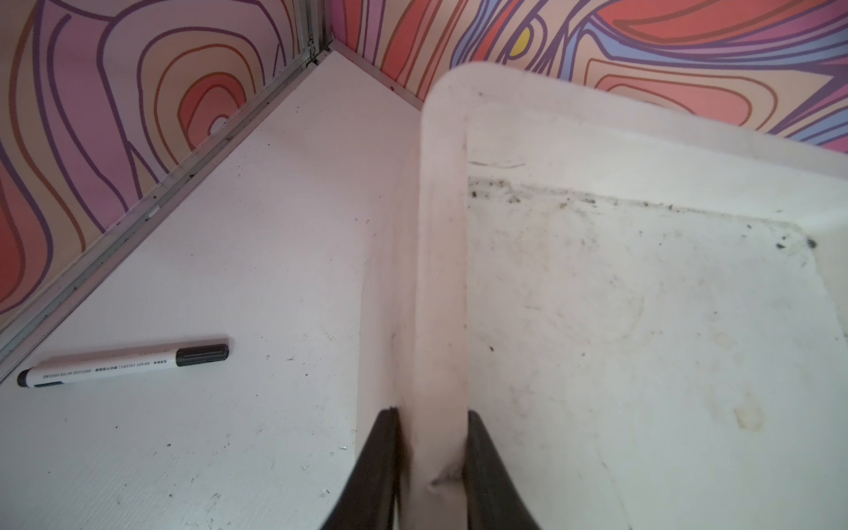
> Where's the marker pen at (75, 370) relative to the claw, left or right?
Should be left.
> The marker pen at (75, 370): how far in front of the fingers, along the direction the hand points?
That'd be 0.121 m.
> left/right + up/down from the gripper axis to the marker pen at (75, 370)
It's 0.295 m to the left and 0.102 m down.
